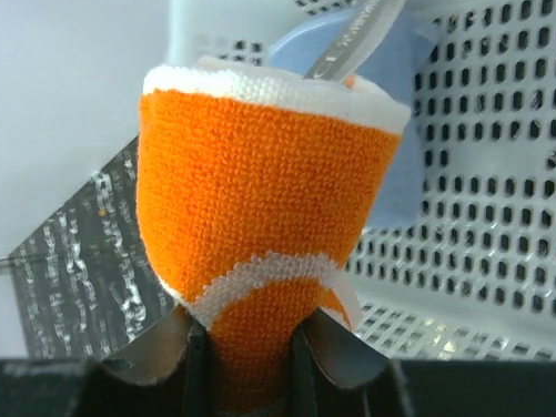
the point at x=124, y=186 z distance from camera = 0.55 metres.
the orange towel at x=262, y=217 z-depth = 0.09 metres.
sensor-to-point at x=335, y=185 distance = 0.09 metres.
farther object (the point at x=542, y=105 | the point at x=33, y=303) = The point at x=33, y=303.
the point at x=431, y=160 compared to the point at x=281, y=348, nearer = The point at x=281, y=348.
